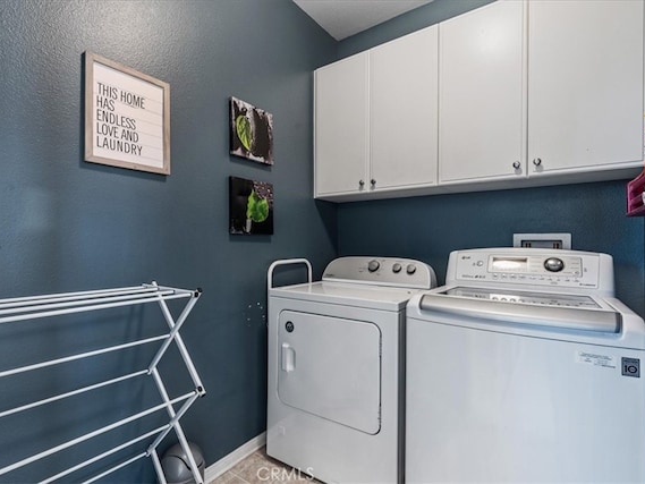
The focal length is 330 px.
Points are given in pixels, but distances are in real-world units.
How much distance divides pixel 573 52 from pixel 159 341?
217cm

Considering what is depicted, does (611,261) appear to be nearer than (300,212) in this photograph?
Yes

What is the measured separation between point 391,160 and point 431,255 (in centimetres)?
67

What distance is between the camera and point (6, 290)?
3.34 feet

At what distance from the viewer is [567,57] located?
1443mm

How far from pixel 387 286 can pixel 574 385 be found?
0.98m

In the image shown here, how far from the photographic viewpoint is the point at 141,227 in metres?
1.36

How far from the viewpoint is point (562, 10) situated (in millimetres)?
1445

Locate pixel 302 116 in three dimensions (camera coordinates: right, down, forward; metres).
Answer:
(-0.13, -0.83, 2.19)

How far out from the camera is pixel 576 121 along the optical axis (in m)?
1.43

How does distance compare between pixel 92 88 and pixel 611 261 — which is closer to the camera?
pixel 92 88

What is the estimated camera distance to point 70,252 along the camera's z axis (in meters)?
1.16

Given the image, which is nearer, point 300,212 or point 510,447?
point 510,447

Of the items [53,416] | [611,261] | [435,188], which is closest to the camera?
[53,416]

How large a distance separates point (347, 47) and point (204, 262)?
1.92 metres

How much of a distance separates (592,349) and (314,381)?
3.64 ft

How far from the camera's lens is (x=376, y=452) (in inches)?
56.5

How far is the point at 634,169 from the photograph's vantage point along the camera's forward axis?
1402 mm

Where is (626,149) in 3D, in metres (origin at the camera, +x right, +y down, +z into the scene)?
(1.22, -0.37, 1.34)

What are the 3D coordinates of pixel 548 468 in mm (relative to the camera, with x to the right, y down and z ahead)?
(726, 729, 1071)

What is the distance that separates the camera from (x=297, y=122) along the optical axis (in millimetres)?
2157

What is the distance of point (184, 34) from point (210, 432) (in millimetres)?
1873

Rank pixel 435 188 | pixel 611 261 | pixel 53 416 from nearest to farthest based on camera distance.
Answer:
pixel 53 416 → pixel 611 261 → pixel 435 188
